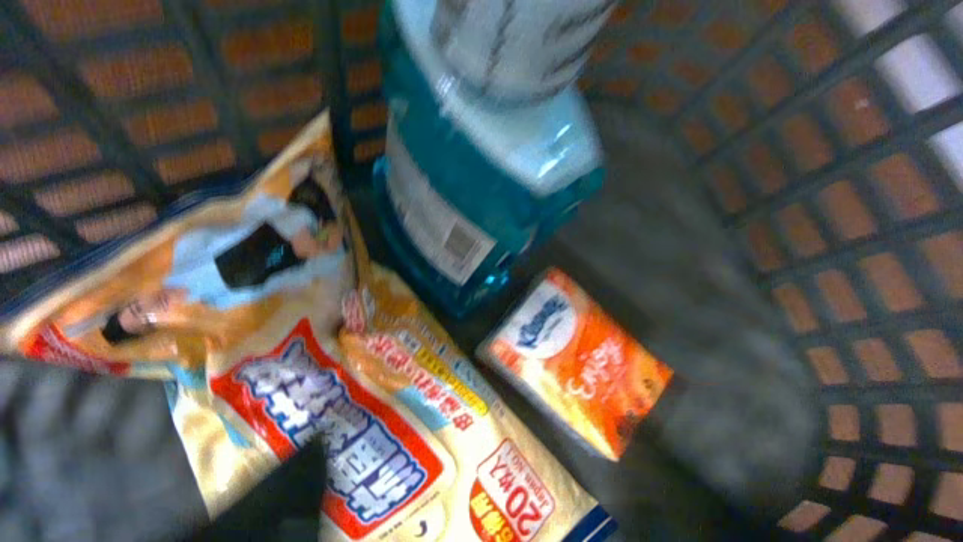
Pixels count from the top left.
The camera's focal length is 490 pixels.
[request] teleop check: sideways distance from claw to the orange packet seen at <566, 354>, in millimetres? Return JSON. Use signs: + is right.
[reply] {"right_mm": 36}
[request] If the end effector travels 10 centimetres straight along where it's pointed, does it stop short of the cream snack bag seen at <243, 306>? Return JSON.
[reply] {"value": false}
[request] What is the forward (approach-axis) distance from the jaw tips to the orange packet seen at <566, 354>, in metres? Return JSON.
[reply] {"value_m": 0.101}
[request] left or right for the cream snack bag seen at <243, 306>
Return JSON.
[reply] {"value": "left"}
